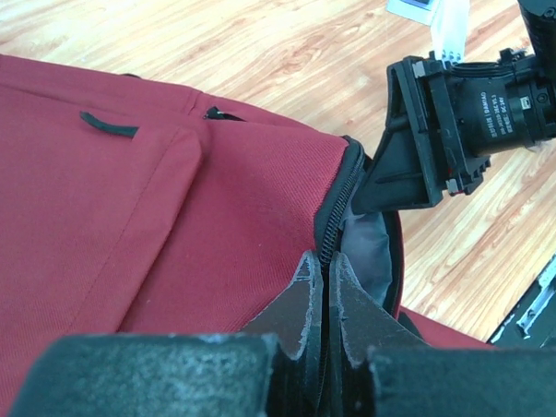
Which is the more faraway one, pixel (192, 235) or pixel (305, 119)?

Pixel (305, 119)

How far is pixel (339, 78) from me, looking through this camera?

Around 48 centimetres

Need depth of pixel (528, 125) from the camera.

Around 23 centimetres

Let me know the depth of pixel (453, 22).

Around 26 centimetres

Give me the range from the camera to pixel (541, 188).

Around 43 centimetres

